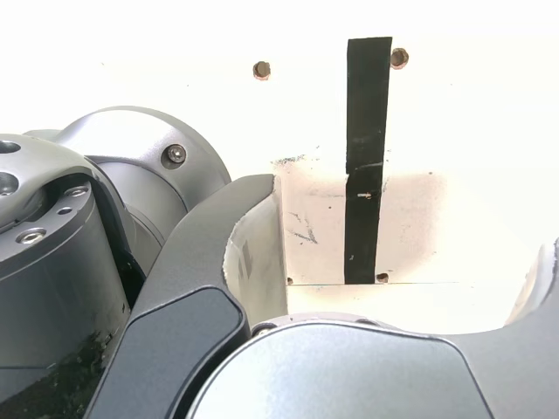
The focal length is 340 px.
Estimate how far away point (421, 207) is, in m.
0.20
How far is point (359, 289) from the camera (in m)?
0.23
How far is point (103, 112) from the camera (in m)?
0.17
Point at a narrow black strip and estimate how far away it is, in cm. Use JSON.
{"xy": [368, 157], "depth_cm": 18.4}
